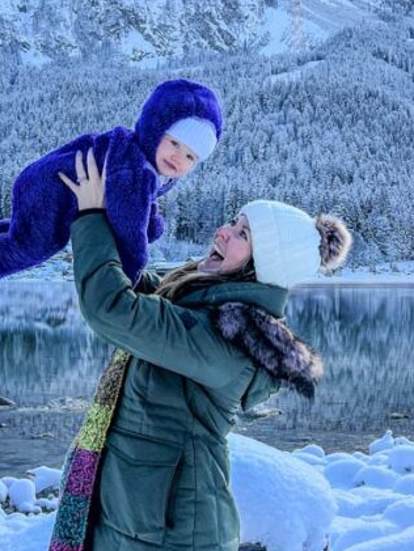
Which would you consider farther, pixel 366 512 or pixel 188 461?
pixel 366 512

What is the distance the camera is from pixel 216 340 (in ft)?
7.05

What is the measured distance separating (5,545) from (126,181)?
236cm

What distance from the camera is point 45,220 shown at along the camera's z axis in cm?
234

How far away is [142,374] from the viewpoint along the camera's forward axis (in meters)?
2.27

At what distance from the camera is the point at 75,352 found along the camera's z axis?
23609mm

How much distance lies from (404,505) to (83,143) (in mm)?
4463

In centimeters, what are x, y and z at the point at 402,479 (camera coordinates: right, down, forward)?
(194, 203, 805)

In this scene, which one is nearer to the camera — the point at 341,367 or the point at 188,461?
the point at 188,461

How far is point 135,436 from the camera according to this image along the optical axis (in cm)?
223

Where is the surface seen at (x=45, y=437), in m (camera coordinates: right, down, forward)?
(-2.64, 2.66, 13.12)

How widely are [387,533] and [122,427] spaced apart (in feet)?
12.7

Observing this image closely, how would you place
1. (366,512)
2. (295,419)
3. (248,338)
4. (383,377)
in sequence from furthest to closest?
(383,377)
(295,419)
(366,512)
(248,338)

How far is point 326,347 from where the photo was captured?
25200 millimetres

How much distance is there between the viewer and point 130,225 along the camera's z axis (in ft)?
7.29

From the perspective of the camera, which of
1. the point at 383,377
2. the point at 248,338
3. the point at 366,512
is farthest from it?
the point at 383,377

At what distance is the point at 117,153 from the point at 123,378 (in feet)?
2.10

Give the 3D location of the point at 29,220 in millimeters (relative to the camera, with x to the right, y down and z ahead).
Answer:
(-514, -158, 2353)

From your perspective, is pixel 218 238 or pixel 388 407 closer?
pixel 218 238

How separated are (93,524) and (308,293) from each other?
58.0 metres

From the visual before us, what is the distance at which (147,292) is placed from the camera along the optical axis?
8.67ft

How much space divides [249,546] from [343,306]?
42129 mm

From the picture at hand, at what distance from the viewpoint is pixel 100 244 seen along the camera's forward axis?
7.15ft
